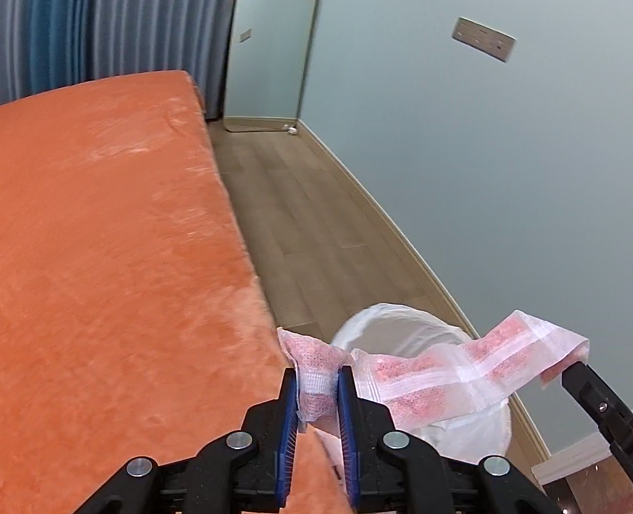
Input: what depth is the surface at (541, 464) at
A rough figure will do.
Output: 0.74 meters
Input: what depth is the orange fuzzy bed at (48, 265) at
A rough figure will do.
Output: 0.38 meters
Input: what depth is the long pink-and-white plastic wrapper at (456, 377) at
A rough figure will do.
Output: 0.13 meters
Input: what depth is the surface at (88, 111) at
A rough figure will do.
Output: 0.79 meters
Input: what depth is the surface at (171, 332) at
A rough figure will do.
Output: 0.36 meters
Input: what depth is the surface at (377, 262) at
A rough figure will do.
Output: 1.31 meters
